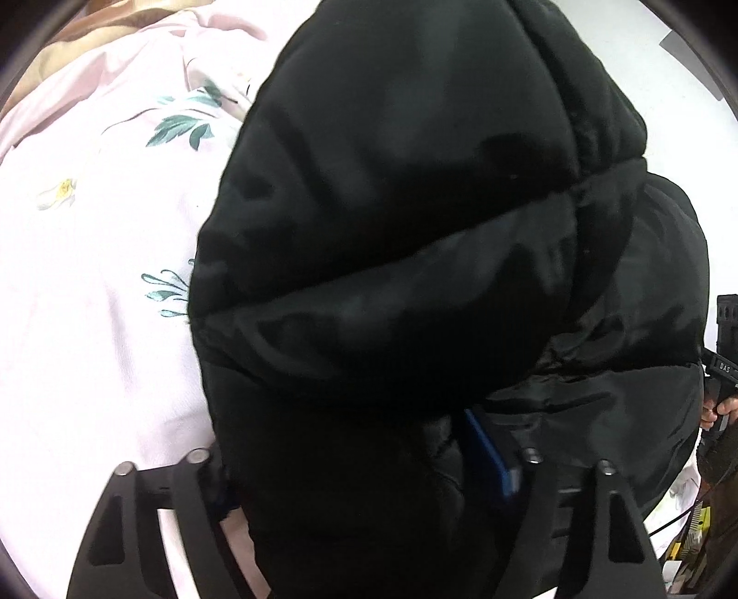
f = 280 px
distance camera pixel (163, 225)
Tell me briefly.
Depth: 8.8 centimeters.
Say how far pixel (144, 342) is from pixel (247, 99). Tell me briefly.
It comes to 15.3 centimeters.
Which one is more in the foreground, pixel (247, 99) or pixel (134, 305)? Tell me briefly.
Closer: pixel (134, 305)
